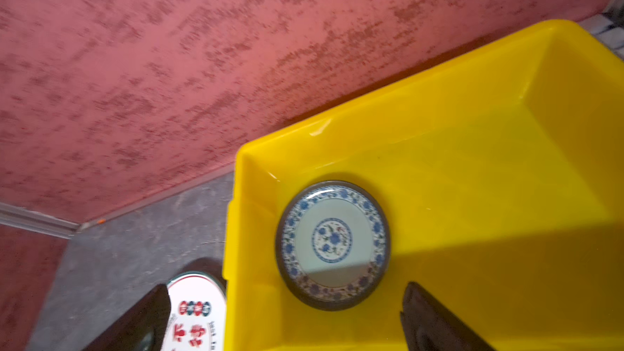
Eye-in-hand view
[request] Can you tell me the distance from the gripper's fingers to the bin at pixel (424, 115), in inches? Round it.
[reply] approximately 11 in
